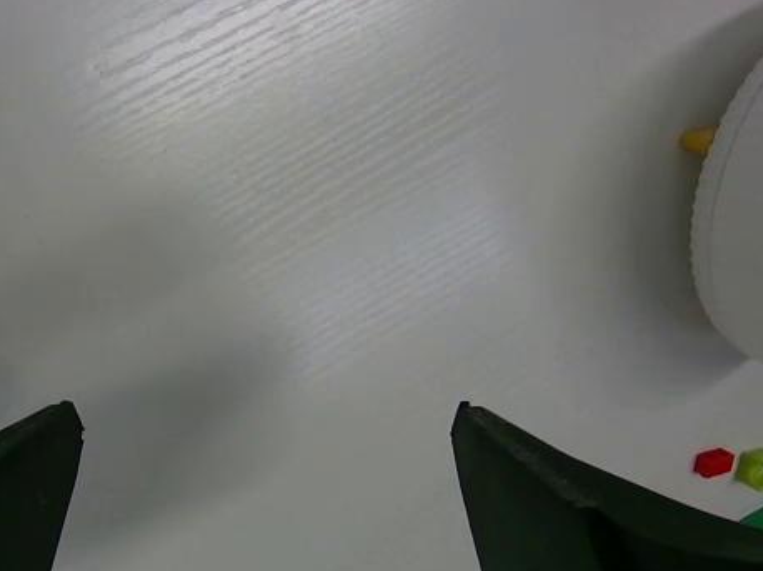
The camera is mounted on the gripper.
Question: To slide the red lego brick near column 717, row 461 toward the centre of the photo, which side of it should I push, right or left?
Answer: Right.

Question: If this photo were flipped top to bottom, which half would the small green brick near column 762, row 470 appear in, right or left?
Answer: Right.

